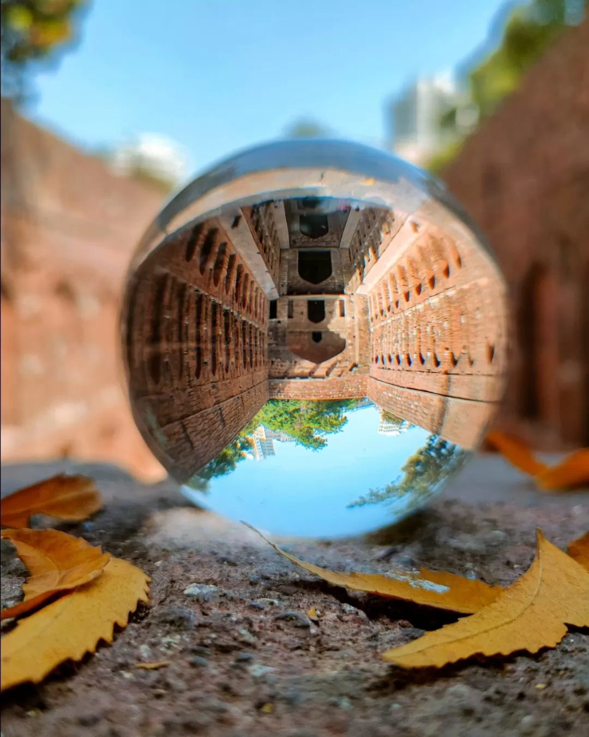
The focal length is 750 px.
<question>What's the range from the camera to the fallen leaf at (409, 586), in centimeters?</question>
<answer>Around 14.2 centimeters.</answer>
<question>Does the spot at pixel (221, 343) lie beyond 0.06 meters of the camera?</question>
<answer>yes</answer>
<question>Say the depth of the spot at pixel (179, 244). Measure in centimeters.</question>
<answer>It's 16.0 centimeters away.</answer>
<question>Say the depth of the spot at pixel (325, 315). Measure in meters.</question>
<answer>It's about 0.150 meters away.</answer>
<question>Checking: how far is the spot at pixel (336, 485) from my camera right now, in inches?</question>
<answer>The depth is 6.1 inches.</answer>
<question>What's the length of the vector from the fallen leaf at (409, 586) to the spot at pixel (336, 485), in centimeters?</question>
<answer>2.5 centimeters or so.</answer>
